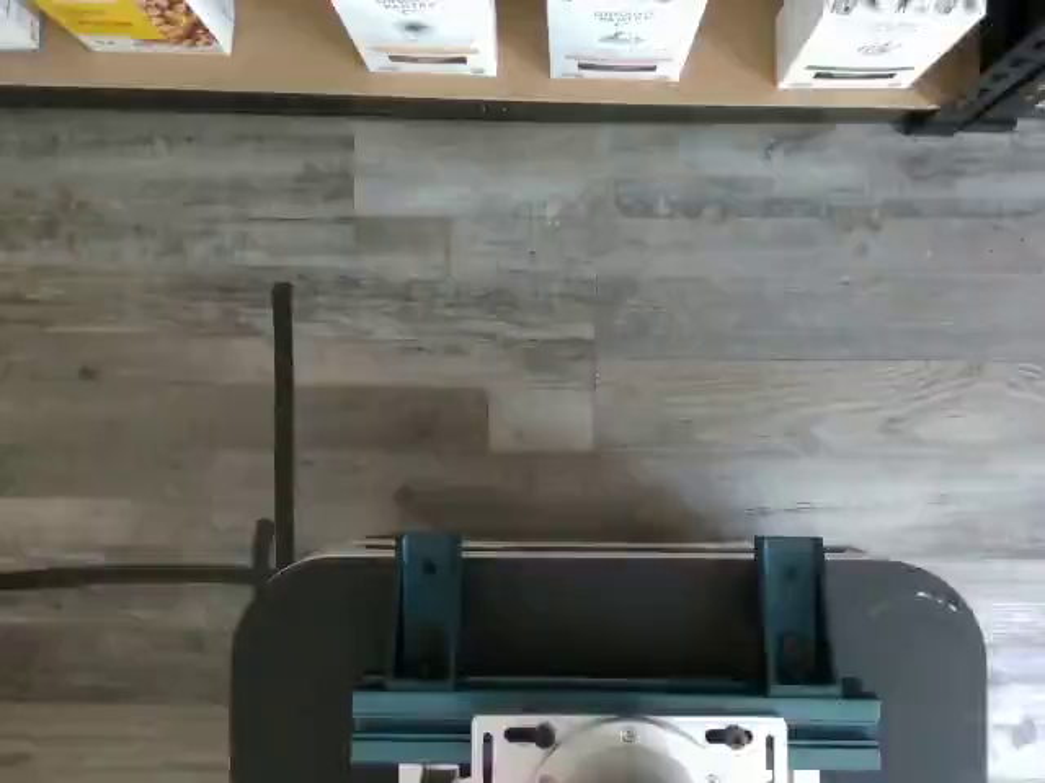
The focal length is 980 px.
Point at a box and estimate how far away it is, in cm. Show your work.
Pixel: (836, 44)
Edge pixels: (778, 44), (956, 44)
Span in the image = 956 - 778 = 178 px
Actual span: about 15.2 cm
Distance from the camera = focal length * actual span / span in the image = 980 * 15.2 / 178 = 83.7 cm
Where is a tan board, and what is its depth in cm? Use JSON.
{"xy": [296, 48], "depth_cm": 93.1}
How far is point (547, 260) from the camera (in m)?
0.994
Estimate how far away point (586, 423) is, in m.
0.993
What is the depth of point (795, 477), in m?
0.988
